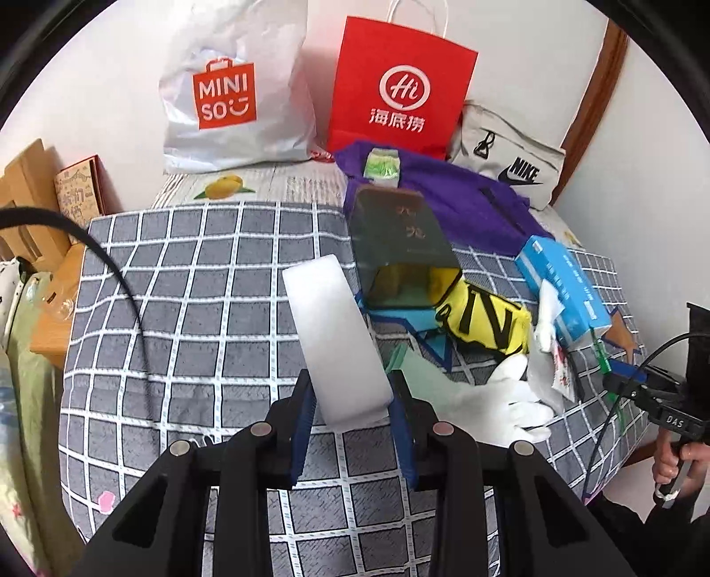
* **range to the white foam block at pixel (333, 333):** 4.4 in
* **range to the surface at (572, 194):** 23.2 in
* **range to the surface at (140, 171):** 17.0 in
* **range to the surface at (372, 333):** 9.0 in
